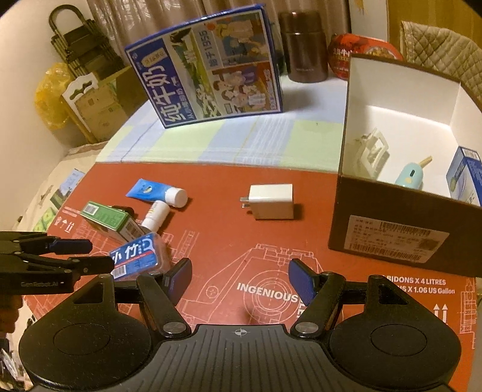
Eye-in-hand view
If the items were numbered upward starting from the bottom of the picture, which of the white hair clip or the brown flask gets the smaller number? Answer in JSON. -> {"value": "the white hair clip"}
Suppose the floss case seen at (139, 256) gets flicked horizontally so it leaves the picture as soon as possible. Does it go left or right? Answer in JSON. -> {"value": "left"}
